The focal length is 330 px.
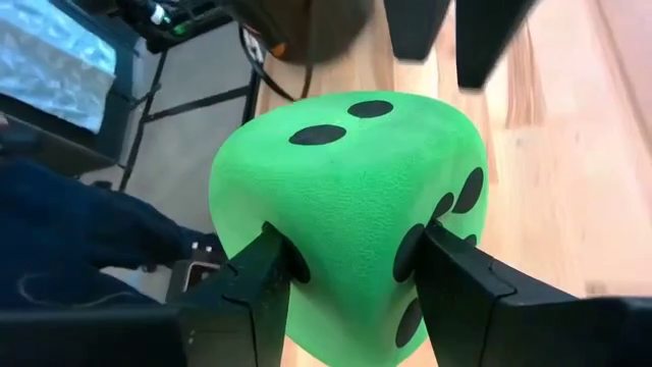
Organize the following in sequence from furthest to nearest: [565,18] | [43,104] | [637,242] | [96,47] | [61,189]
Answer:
[96,47] → [43,104] → [61,189] → [565,18] → [637,242]

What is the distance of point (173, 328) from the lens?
1.41 inches

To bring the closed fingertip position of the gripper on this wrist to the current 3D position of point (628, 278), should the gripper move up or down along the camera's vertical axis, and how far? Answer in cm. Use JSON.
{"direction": "down", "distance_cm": 4.5}

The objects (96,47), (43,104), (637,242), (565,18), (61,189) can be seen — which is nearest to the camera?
(637,242)

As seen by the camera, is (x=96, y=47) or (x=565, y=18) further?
(x=96, y=47)

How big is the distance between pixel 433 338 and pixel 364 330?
0.02 m

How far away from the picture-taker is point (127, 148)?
2163 mm

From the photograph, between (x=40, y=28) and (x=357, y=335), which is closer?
(x=357, y=335)

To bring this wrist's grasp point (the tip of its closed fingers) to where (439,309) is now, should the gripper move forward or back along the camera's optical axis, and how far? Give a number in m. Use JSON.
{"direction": "back", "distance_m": 0.028}

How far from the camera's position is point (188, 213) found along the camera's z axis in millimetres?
1661

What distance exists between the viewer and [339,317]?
9.1 centimetres

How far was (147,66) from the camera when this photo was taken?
2.46 m

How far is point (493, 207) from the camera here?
0.27 m

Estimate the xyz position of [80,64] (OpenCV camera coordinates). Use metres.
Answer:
(-1.572, -0.758, 2.124)

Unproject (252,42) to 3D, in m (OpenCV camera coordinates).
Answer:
(-0.104, -0.202, 0.478)

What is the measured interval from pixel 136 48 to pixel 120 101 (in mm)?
557

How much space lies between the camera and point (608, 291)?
218 millimetres

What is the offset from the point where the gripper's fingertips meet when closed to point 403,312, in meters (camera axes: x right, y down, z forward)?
(0.013, 0.019, -0.013)

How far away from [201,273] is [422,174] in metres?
0.30

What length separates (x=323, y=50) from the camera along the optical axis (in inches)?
15.09

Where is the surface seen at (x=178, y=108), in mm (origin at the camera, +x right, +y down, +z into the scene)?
(-906, -458, 2061)

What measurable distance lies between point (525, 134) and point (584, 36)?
0.339ft

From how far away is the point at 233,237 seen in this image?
11.7cm

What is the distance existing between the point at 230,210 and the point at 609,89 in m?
0.31

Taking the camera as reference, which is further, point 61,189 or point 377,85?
point 61,189

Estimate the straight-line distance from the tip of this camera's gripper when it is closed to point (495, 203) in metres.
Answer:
0.20

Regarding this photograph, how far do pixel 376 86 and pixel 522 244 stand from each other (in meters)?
0.21
